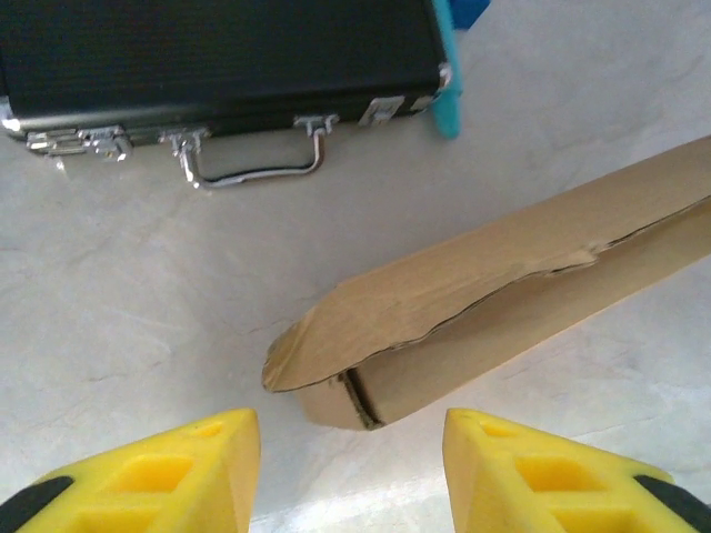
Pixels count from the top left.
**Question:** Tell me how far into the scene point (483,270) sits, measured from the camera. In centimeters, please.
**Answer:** ~15.9 cm

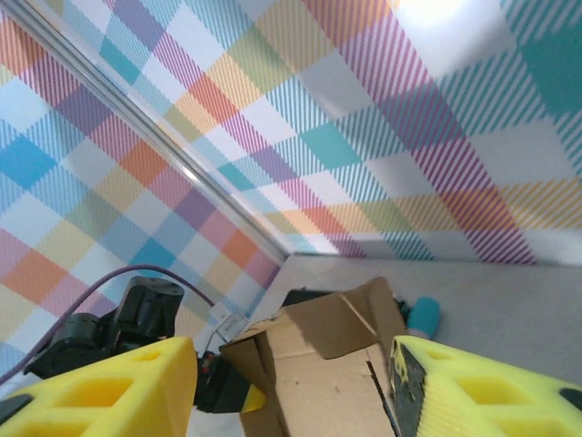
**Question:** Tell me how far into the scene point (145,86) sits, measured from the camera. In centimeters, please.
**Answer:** ~76.8 cm

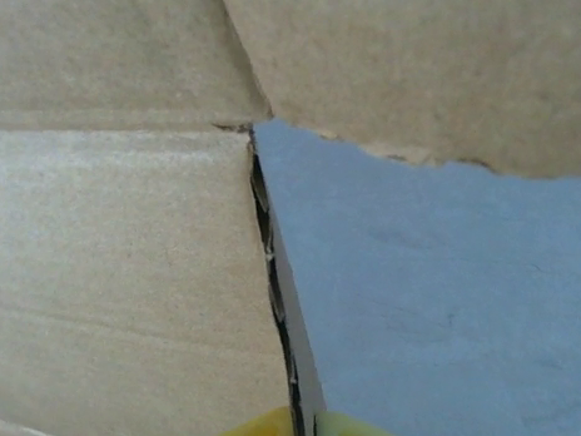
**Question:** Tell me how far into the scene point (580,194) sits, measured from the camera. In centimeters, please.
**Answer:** ~31.3 cm

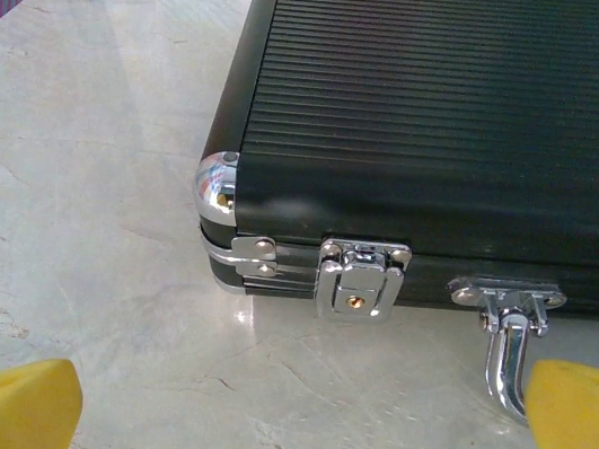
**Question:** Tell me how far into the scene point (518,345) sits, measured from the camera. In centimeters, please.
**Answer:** ~13.6 cm

